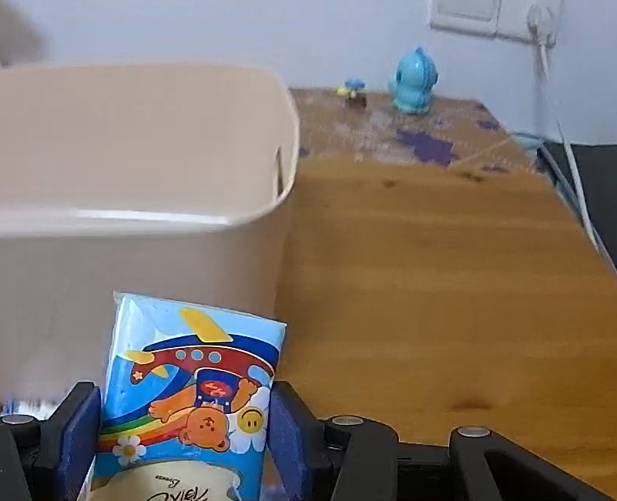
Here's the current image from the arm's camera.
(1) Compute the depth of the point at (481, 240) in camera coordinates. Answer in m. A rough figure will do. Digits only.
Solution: 0.43
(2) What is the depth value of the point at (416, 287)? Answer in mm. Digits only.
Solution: 372
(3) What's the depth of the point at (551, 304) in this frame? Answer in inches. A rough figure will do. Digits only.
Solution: 15
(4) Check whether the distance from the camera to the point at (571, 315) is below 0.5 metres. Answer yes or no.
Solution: Yes
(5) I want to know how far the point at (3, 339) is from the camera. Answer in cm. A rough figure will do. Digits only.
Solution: 21
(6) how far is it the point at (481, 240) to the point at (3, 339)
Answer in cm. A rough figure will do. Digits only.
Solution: 34
